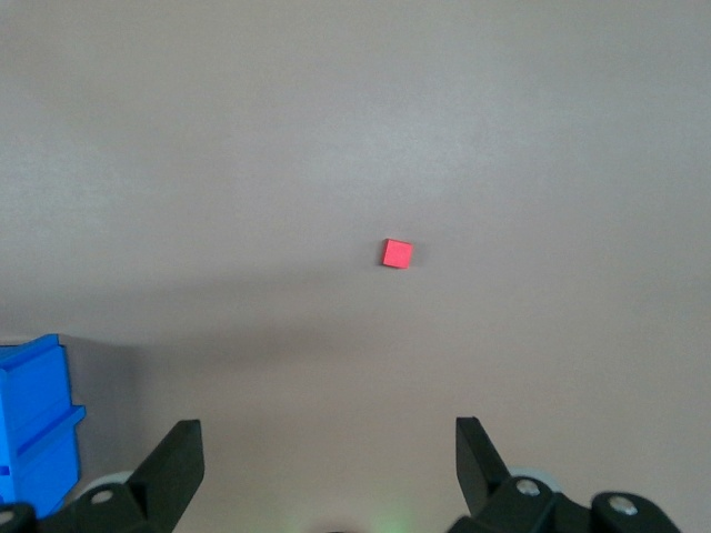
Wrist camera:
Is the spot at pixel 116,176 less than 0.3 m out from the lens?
No

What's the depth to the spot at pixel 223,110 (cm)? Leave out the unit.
60.5

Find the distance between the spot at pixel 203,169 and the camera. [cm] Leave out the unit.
61.7

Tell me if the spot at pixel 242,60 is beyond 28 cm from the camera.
Yes

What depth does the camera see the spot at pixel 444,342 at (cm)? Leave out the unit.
66.4

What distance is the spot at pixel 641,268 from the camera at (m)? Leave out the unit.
0.652

